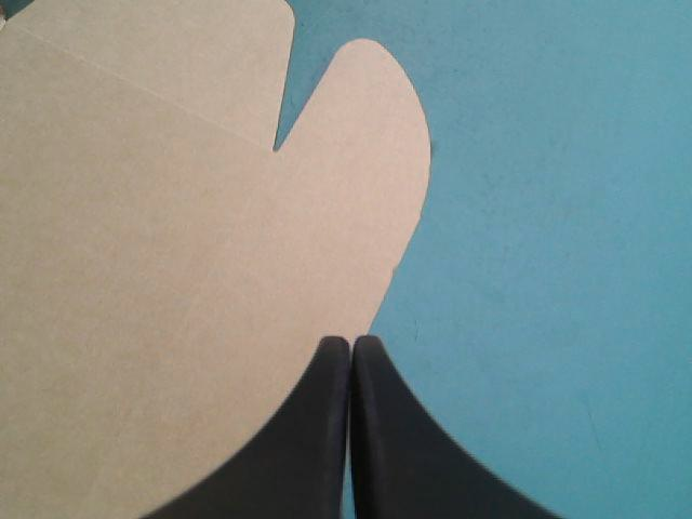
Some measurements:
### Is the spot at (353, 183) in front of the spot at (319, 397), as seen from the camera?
no

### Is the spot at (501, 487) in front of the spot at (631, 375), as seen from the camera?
yes

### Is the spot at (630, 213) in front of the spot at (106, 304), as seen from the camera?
no

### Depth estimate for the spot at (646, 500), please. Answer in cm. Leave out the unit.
32.2

